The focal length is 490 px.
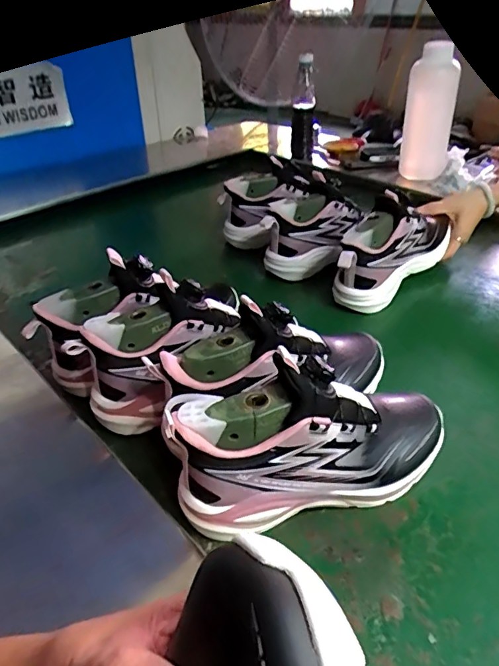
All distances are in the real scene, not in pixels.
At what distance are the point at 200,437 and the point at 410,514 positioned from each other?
202mm

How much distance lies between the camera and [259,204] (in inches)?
31.66

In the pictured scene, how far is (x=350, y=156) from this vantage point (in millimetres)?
1084

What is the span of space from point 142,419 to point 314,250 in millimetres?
383

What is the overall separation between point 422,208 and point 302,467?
49.1cm

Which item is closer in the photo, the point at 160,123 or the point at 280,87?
the point at 160,123

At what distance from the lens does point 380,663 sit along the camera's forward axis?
0.336 m

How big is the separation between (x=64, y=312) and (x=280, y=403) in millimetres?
262

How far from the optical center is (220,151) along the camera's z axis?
1.328 meters

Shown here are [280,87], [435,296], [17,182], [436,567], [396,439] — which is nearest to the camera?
[436,567]

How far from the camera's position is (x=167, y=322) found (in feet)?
1.605

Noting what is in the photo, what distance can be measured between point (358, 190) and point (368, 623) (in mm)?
867

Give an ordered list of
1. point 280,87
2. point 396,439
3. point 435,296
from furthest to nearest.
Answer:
1. point 280,87
2. point 435,296
3. point 396,439

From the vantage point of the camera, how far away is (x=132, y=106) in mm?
1487

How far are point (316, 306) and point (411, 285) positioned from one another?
14.2 centimetres

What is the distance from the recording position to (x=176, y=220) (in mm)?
1255

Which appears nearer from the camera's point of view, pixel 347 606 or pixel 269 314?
pixel 347 606

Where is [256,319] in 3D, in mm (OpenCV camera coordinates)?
(6, -12, 441)

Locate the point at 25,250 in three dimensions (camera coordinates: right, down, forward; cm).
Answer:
(-43.7, -16.1, 95.4)

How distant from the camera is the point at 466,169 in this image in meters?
0.942

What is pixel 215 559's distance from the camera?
6.82 inches

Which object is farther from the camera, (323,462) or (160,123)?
(160,123)

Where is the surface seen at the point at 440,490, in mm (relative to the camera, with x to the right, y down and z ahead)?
(172, 141, 440)
